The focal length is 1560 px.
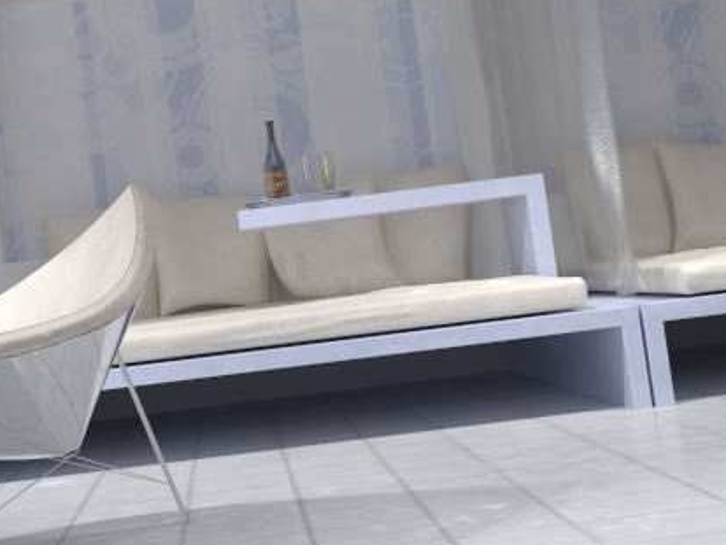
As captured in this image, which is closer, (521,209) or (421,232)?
(521,209)

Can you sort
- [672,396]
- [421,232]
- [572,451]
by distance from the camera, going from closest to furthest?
[572,451] < [672,396] < [421,232]

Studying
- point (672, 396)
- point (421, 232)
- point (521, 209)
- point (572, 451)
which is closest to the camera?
point (572, 451)

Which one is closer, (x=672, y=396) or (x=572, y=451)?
(x=572, y=451)

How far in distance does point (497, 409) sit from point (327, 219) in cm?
91

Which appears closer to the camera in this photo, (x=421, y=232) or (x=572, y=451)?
(x=572, y=451)

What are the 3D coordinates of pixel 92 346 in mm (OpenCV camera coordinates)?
(-517, 142, 2954)

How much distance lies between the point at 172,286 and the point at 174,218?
1.01 feet

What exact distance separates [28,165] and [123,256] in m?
3.59

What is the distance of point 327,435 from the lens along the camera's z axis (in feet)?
16.2

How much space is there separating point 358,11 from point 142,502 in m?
3.47

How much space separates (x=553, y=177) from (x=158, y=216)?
1.74 metres

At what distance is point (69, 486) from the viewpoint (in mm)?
4366

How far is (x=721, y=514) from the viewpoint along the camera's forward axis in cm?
290

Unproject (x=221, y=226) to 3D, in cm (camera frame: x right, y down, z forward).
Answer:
(-59, -19, 649)

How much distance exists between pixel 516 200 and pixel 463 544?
9.57 ft

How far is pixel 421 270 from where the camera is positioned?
6.50m

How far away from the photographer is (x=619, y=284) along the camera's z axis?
468 centimetres

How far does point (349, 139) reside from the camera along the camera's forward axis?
6838 mm

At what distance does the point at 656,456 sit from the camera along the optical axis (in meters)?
3.70

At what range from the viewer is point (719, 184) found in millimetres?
6577

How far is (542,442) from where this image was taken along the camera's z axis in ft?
13.7

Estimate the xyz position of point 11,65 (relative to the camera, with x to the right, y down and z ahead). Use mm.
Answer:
(-1548, -910, 6709)
